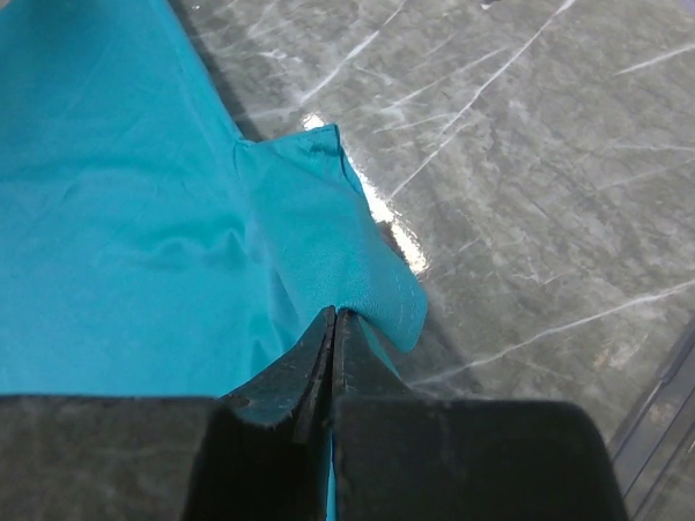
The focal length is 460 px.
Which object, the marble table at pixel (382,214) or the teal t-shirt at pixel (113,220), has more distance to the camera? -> teal t-shirt
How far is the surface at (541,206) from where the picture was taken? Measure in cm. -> 30.6
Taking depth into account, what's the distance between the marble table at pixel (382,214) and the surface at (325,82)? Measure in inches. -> 4.7
